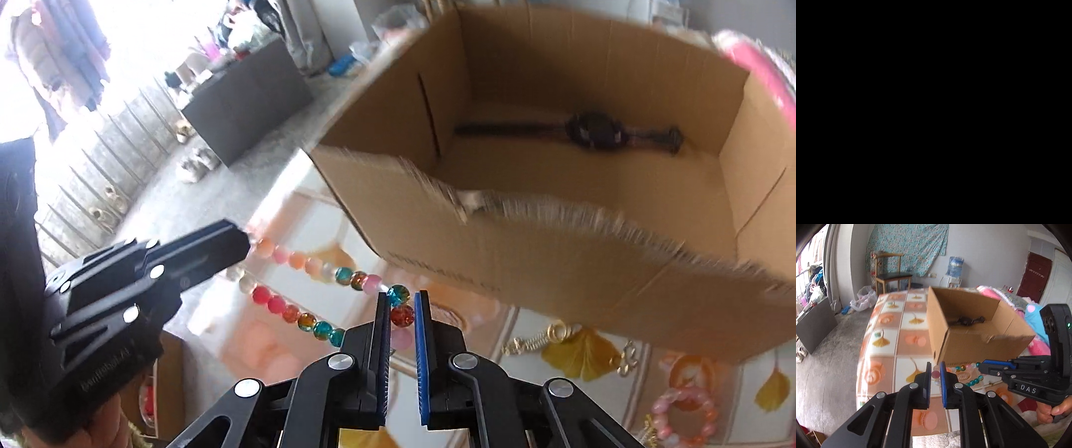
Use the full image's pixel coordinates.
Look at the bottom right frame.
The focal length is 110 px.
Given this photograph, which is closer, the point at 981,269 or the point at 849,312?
the point at 849,312

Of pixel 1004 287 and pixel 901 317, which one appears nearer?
pixel 901 317

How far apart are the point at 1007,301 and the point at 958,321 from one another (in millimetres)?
587

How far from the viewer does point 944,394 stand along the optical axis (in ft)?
0.235

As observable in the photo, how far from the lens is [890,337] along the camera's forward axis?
0.898 feet

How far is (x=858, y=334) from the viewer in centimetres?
86.8

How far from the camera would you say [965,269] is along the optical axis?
65.20 inches

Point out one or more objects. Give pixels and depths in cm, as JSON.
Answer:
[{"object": "wooden chair", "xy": [892, 274], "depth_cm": 111.5}, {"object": "box", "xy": [968, 341], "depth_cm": 18.7}, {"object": "table", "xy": [892, 334], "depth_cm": 28.3}]

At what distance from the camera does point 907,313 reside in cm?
36.9

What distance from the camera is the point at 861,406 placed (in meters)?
0.138

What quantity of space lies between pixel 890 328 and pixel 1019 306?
881mm

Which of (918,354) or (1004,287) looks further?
(1004,287)

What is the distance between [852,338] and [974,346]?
1085 mm

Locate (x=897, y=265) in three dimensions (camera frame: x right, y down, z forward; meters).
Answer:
(-0.613, -1.260, 1.384)

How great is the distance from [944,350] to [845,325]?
128.9 cm

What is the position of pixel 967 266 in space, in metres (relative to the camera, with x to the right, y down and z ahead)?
(0.637, -1.418, 1.607)

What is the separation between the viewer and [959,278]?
1.570 metres

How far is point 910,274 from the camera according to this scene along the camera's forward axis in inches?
44.35
